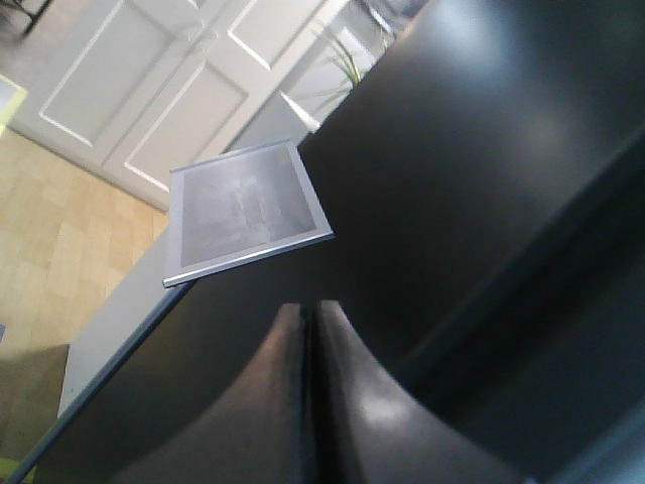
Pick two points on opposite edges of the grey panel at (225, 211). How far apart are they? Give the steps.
Real span: about 20.6 cm
Edges: (168, 229), (311, 185)
Span in pixels = sqrt((311 - 168)^2 + (229 - 185)^2) = 150 px
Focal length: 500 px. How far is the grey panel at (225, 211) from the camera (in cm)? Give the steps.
Depth = focal length * real span / span in pixels = 500 * 20.6 / 150 = 68.7 cm
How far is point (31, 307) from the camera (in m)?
1.91
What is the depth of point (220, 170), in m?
0.77
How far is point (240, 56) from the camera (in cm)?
283.2
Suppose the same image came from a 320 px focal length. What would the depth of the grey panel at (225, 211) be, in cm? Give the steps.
Depth = focal length * real span / span in pixels = 320 * 20.6 / 150 = 43.9 cm
